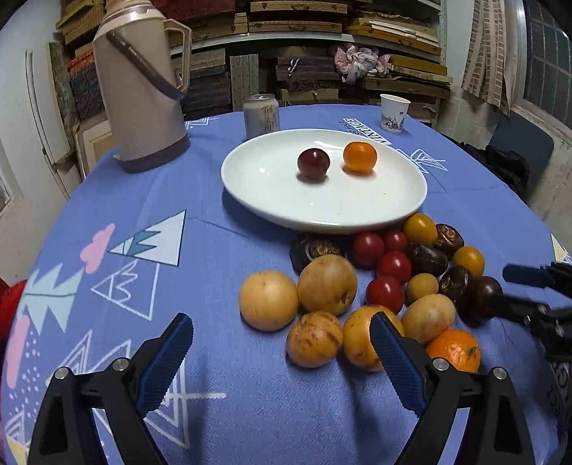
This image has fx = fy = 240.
Operator: i need the depth for the surface at x=204, y=244
[cm]
Robot: 23.4 cm
Operator: What's the camera's distance to the surface at x=222, y=103, in cm?
Robot: 121.8 cm
Operator: Give me the range from the camera to the surface at x=344, y=66. [cm]
Robot: 110.9 cm
Operator: Can you measure the surface at x=297, y=414 to the surface at x=222, y=103, in cm?
Robot: 145.7 cm
Operator: From where this photo was taken, how far away is the surface at x=227, y=211, in cm?
Robot: 27.2 cm
Operator: What is the distance between the camera and the surface at x=297, y=414, in cm?
Robot: 11.9 cm
Operator: farther from camera: the surface at x=97, y=318 or the surface at x=424, y=354?
Robot: the surface at x=97, y=318
